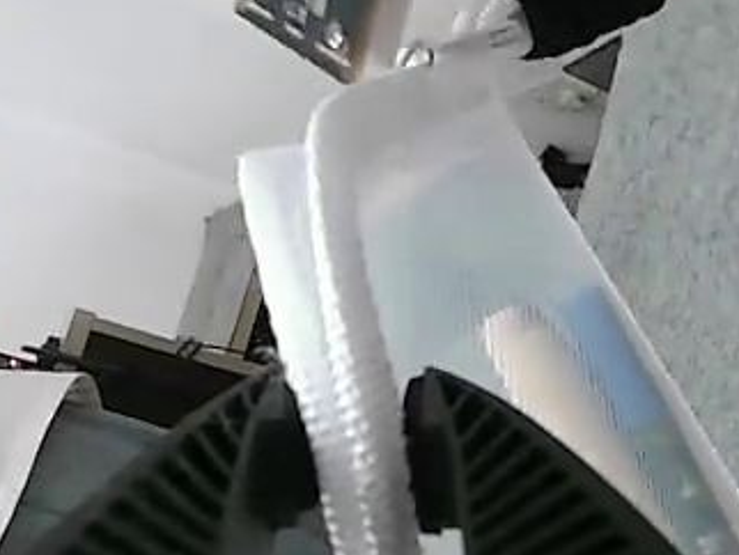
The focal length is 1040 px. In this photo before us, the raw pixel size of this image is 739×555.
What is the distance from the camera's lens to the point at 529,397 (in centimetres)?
17.3

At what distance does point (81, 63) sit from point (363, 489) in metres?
1.569

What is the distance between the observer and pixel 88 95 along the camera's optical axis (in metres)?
1.632

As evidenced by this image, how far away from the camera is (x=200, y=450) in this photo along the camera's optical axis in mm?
113

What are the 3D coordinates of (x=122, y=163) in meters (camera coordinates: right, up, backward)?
(-0.406, 0.187, -1.718)

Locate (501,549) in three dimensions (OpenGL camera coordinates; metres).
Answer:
(0.012, -0.025, -0.096)

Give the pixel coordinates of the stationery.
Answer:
[565, 347]

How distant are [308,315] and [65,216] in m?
1.717

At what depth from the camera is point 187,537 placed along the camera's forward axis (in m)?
0.098

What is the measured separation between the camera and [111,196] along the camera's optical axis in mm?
1750

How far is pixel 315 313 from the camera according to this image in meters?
0.131

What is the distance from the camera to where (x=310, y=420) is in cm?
12.5

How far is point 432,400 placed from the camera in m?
0.124
